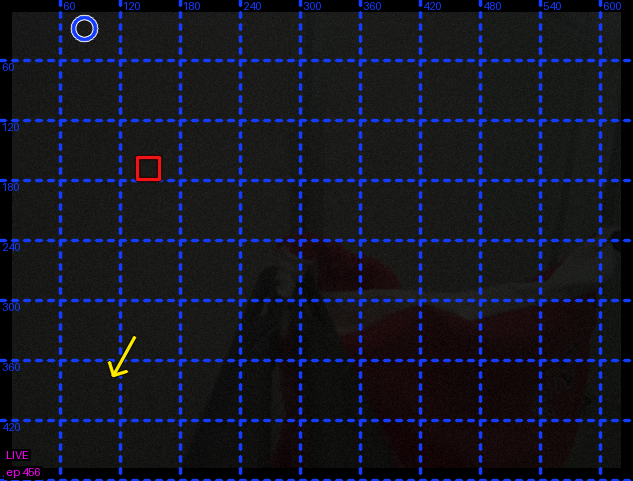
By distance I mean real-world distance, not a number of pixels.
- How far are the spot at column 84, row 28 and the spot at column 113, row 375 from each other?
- 47.0 cm
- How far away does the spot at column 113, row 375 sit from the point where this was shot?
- 42.9 cm
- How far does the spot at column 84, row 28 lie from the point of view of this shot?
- 35.3 cm
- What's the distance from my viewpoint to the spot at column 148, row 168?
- 42.4 cm
